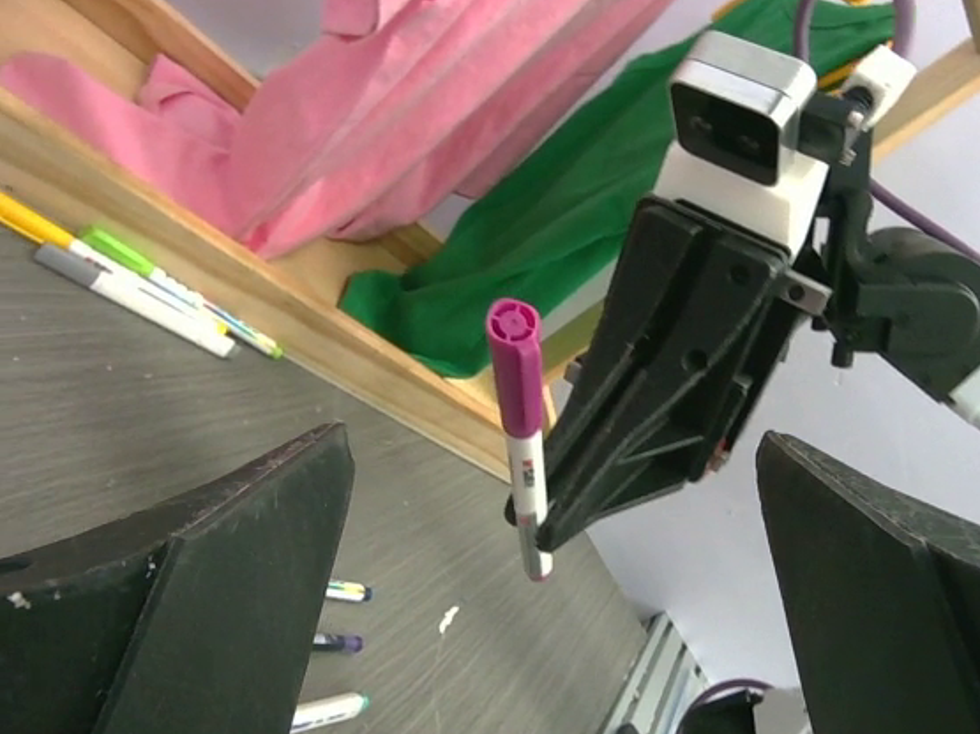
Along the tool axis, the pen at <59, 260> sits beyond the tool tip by 8 in.
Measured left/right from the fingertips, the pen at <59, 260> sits 11 in to the left.
